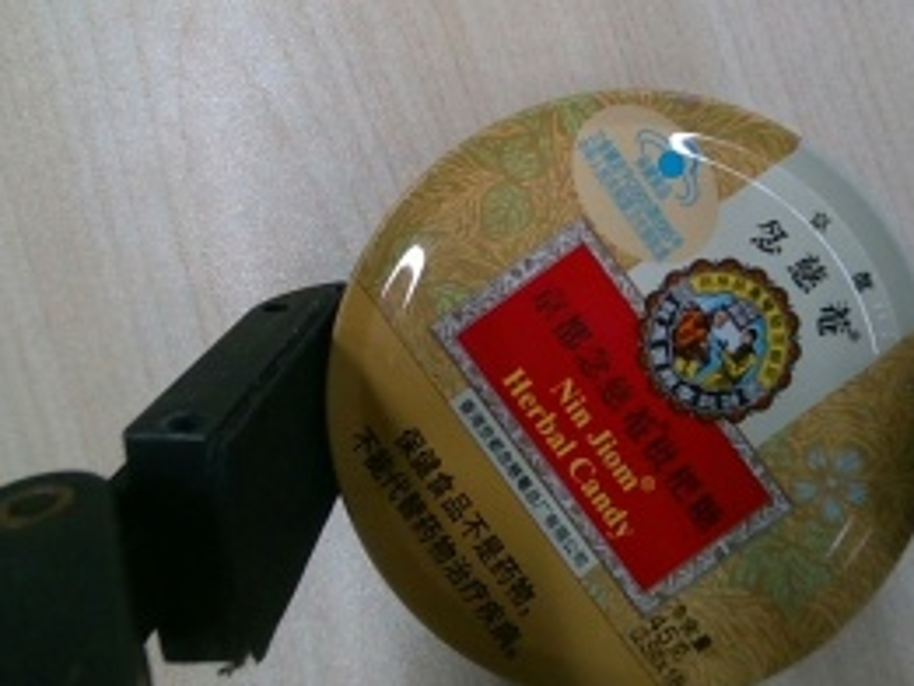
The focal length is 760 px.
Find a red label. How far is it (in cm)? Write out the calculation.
Pixel: (663, 484)
Edge pixels: (519, 288), (705, 546)
Span in the image = √((705 - 519)² + (546 - 288)²) = 318 px
Physical span ≈ 3.1 cm
Distance from the camera = focal length × physical span / span in the image = 760 × 3.1 / 318 = 7.4 cm
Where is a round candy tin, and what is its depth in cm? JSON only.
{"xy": [635, 355], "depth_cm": 7.3}
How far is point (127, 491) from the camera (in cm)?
6.2
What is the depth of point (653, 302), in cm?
7.3
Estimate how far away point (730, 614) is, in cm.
7.3
